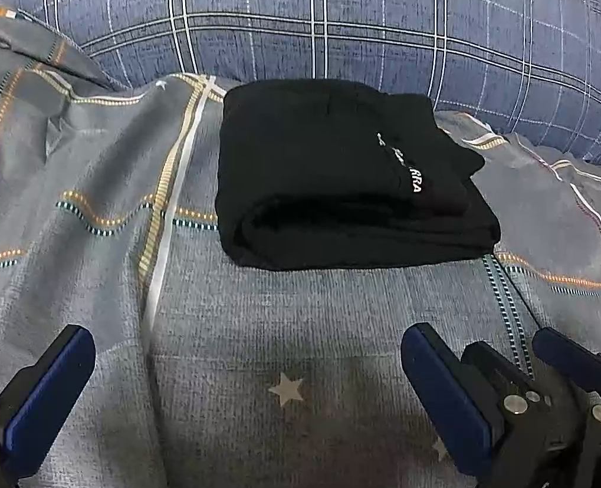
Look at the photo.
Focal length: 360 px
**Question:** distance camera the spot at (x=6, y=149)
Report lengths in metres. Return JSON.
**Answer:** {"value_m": 0.217}

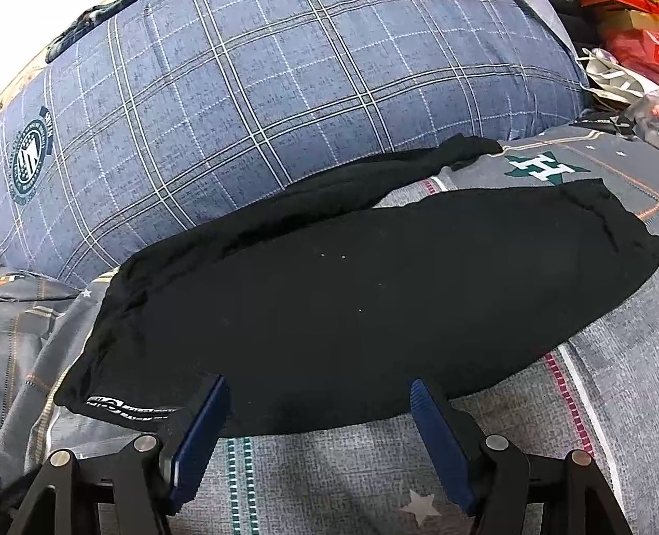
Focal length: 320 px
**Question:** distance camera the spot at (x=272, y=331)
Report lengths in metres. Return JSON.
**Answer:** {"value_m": 0.206}

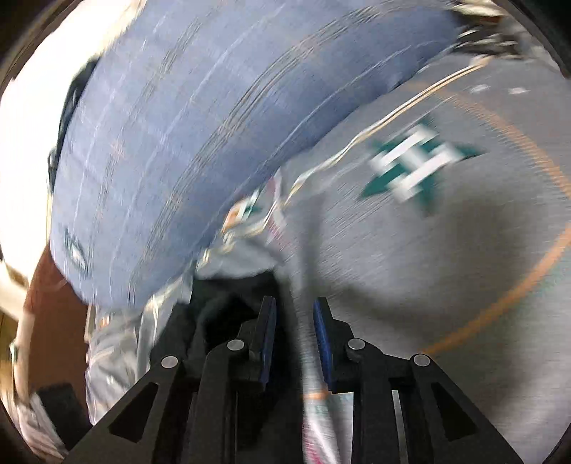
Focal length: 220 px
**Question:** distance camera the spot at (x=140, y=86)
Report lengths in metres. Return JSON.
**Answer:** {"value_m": 0.213}

